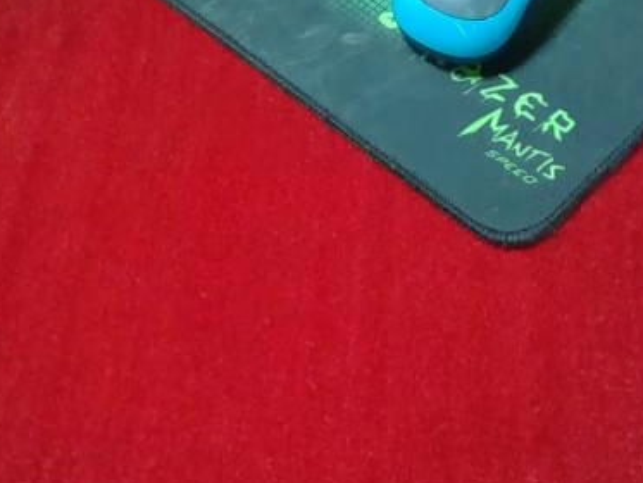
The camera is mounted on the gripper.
Query: Range to the spot at column 106, row 335? Answer in cm.
Result: That's 38.6 cm.
Query: How far away from the viewer does the spot at column 281, row 325 sit? Answer in cm.
Result: Its depth is about 38.5 cm.
Query: What's the depth to the spot at column 304, row 349? Answer in cm.
Result: About 38.0 cm from the camera.
Query: the depth at the spot at column 285, row 30? Answer in cm.
Result: That's 45.7 cm.
Query: What distance separates the spot at column 436, row 368 from the camera? Answer in cm.
Result: Looks like 37.4 cm.
Query: Less than 100 cm between the lens and the spot at column 214, row 190? Yes or no?
Result: yes
Query: What is the distance between the camera and the spot at column 237, row 323? Answer in cm.
Result: The camera is 38.6 cm from the spot at column 237, row 323.
